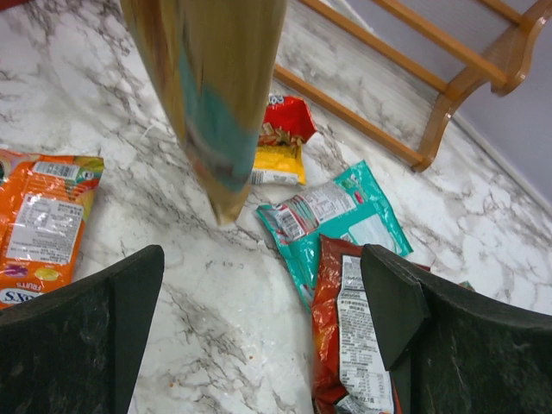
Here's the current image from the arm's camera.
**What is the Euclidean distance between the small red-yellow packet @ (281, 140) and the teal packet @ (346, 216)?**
118 mm

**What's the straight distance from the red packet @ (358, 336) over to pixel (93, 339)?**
294 mm

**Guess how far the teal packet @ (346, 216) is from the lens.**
406 mm

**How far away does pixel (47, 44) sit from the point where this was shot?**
412 mm

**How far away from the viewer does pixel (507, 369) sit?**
58 mm

